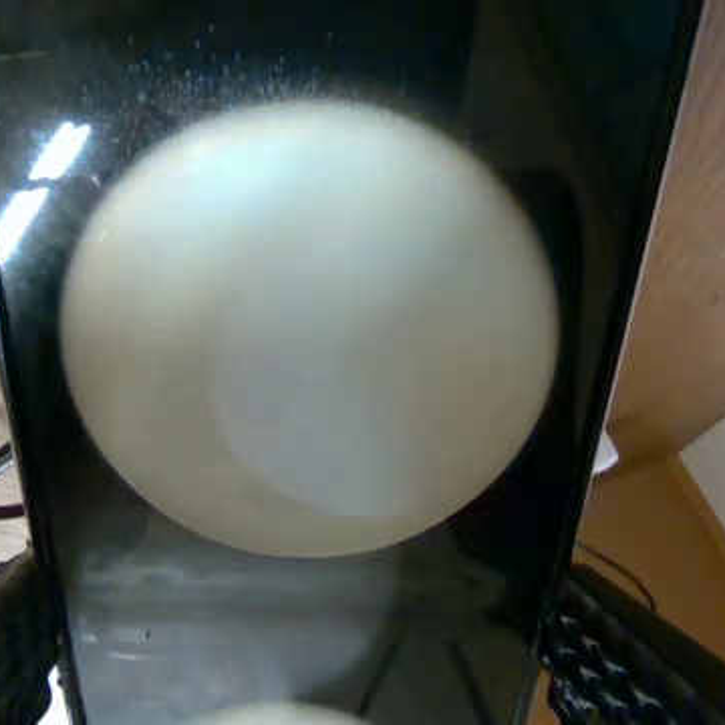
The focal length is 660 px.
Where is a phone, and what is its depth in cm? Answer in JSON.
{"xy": [385, 635], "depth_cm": 9.5}
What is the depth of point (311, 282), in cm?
7.4
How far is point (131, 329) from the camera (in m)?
0.07
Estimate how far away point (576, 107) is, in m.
0.07
